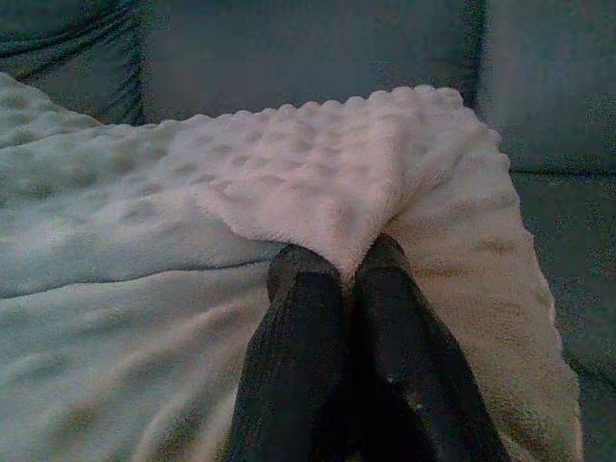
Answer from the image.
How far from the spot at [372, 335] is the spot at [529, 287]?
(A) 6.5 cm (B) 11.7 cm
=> A
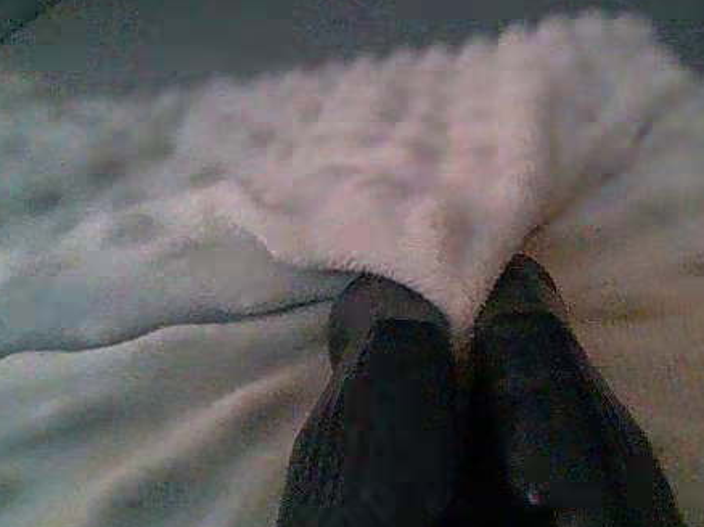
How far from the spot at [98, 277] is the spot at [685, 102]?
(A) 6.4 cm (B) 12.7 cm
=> B
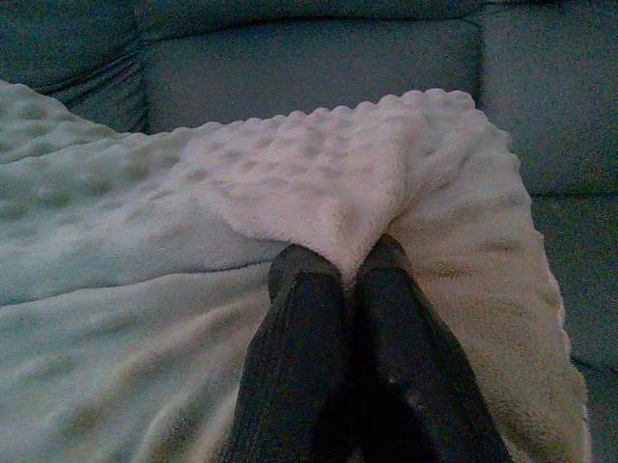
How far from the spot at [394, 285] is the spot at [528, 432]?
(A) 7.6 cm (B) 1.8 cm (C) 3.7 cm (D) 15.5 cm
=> C
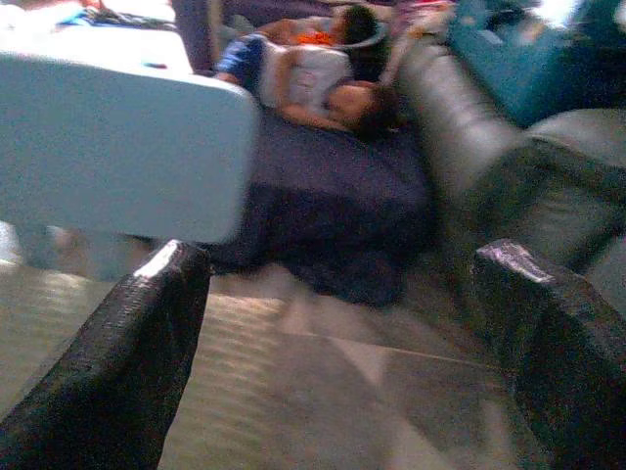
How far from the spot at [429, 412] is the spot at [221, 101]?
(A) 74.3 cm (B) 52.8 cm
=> A
